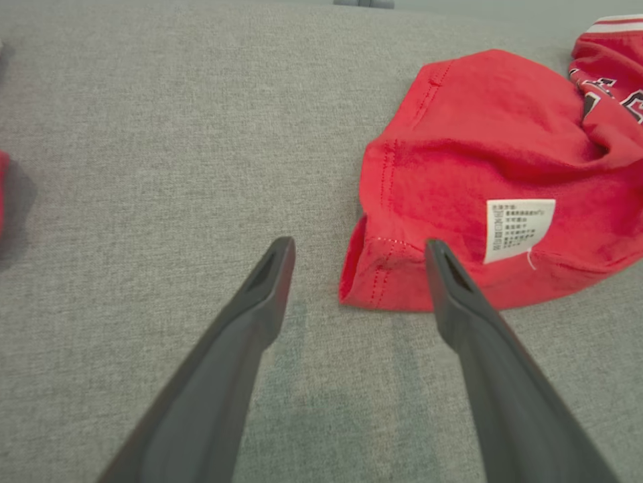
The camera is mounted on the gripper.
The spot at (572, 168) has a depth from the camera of 5.7 inches.
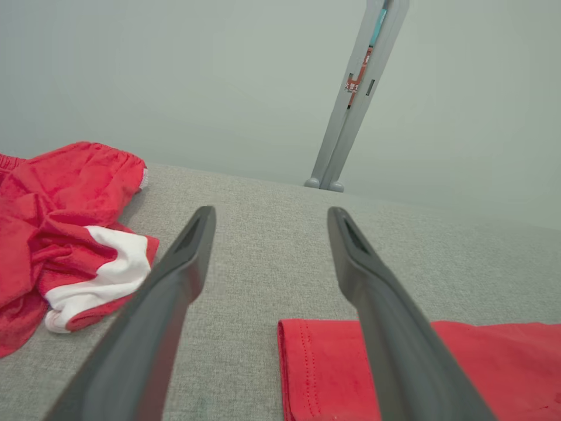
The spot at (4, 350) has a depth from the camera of 6.2 inches.
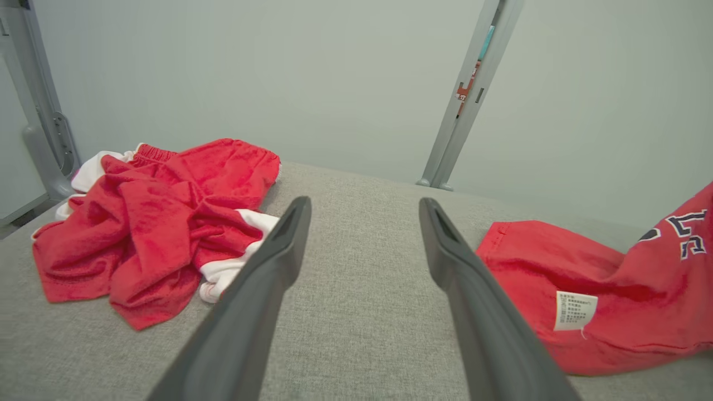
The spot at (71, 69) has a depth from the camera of 24.4 inches.
